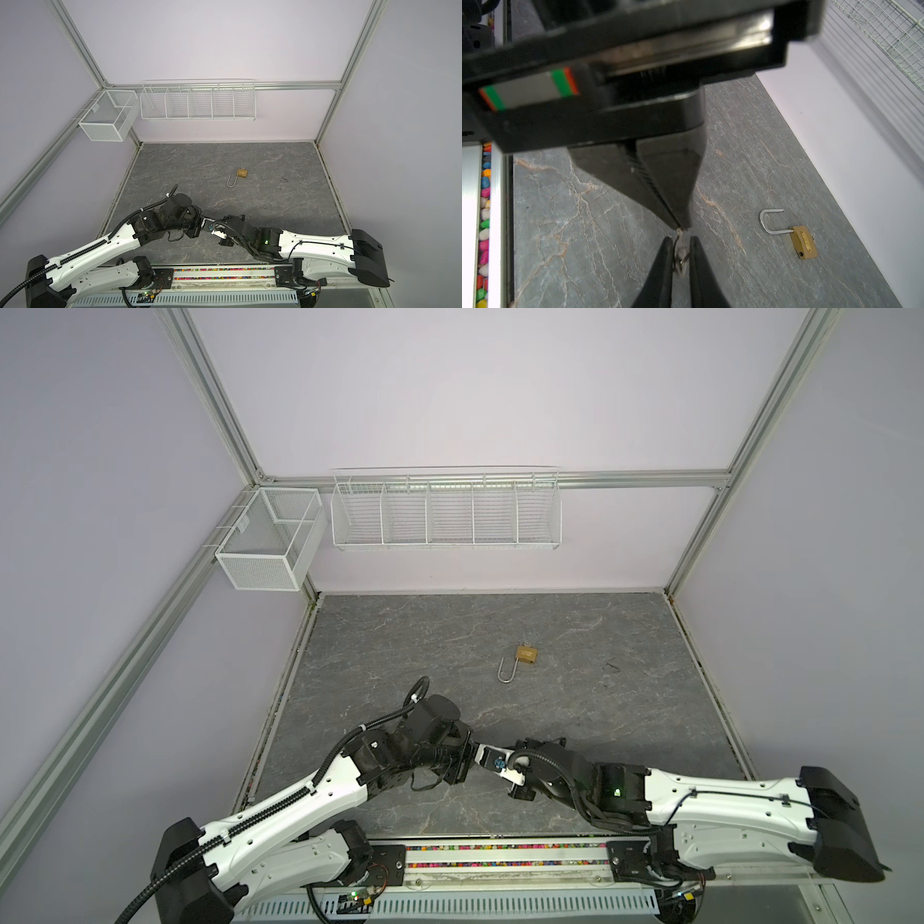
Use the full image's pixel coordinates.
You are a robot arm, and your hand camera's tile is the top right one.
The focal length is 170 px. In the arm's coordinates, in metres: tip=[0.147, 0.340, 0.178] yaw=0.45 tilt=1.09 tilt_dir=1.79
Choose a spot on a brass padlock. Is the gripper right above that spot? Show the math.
Brass padlock: pixel (802, 242)
Going straight down, the gripper lands at: (624, 259)
Offset right in the image ≈ 0.348 m
Offset up in the image ≈ 0.031 m
Image right, in the arm's axes = (cos(yaw), sin(yaw)) = (cos(0.45), sin(0.45)) = (0.900, 0.435)
Image up, in the arm's axes = (-sin(yaw), cos(yaw)) = (-0.435, 0.900)
Move = offset right × image right + offset up × image up = 0.348 × (0.900, 0.435) + 0.031 × (-0.435, 0.900) = (0.300, 0.179) m
Target = tip + move = (0.147, 0.340) + (0.300, 0.179) = (0.447, 0.519) m
Distance to move = √(0.300² + 0.179²) = 0.349 m
Lined up (within 0.02 m)? 0.349 ≥ 0.02, so no
